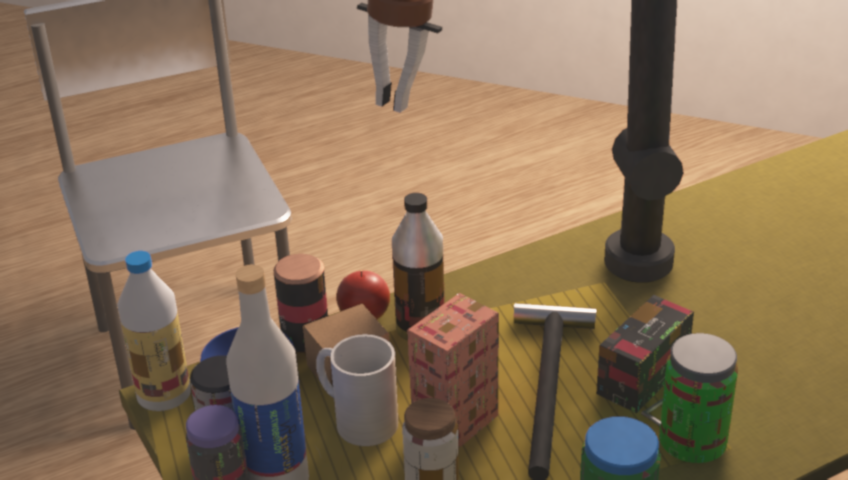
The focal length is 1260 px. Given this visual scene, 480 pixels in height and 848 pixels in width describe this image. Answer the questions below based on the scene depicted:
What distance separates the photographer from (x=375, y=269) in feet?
10.829

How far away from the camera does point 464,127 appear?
12.810 ft

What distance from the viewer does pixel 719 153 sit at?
373.3 cm

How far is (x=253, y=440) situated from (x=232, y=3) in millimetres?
3171

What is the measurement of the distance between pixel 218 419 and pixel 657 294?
682 millimetres

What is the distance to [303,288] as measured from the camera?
1626 mm

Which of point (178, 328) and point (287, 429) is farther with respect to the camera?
point (178, 328)

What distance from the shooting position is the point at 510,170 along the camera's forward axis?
3.688 metres

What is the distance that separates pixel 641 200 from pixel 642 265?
0.098m

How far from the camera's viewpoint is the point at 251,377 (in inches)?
53.72

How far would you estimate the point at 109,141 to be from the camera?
3896 mm

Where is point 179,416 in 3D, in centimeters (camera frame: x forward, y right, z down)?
(159.5, -30.8, 22.3)

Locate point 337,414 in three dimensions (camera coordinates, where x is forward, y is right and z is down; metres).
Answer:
(1.542, -0.105, 0.213)

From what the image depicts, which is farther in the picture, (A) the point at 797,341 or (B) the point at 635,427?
(A) the point at 797,341

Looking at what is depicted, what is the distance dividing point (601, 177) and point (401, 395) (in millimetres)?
2130

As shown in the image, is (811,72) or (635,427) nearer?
(635,427)

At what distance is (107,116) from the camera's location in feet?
13.218
